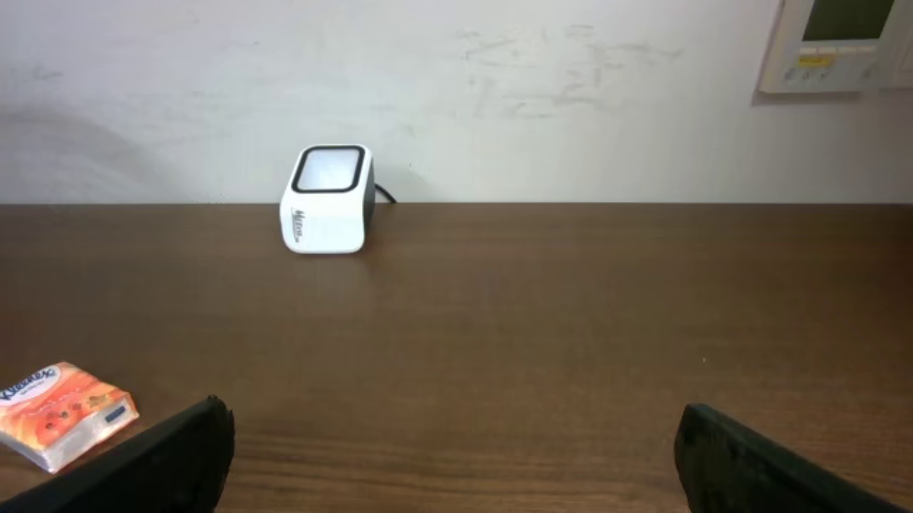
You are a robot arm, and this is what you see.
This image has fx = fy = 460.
Operator: Euclidean distance, fingertips → the orange carton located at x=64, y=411, in cm? Just the number.
Robot: 31.5
